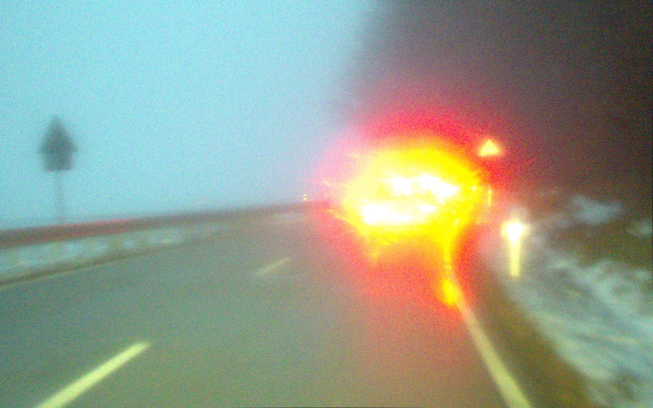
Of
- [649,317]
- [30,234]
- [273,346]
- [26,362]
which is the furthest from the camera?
[30,234]

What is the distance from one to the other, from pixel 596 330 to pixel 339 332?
263cm

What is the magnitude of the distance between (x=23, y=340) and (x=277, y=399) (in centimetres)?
358

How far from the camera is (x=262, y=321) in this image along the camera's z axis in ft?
40.9

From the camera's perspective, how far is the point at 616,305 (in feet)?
51.5

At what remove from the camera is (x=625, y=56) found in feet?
68.0

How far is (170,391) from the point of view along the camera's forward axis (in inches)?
322

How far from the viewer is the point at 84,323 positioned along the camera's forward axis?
39.8ft

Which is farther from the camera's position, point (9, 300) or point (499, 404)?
point (9, 300)

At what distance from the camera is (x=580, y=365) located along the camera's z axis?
359 inches

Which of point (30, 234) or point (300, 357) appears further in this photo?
point (30, 234)

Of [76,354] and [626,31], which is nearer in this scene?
[76,354]

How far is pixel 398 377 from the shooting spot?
895cm

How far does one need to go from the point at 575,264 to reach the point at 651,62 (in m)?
3.89

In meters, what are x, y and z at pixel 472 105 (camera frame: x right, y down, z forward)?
(5.40, -3.40, 42.38)

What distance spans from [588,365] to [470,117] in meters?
33.6

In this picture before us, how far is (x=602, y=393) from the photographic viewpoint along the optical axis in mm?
8037

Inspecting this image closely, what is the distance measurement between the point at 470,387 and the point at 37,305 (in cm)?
722

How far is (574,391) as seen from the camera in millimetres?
8099

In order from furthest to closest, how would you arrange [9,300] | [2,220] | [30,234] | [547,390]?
[30,234] > [2,220] > [9,300] > [547,390]

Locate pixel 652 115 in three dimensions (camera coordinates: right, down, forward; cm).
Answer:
(550, -141, 1954)

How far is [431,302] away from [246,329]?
301 centimetres

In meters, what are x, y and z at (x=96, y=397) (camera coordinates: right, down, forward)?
(-1.59, 1.38, 8.14)
